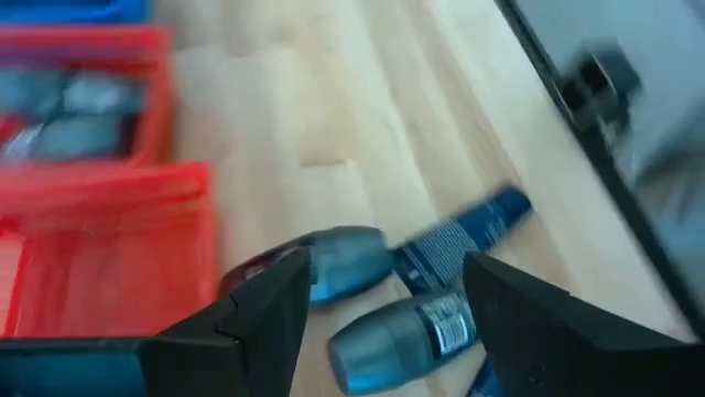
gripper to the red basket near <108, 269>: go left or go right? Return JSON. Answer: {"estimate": "left"}
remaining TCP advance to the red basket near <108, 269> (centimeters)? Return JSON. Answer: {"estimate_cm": 12.2}
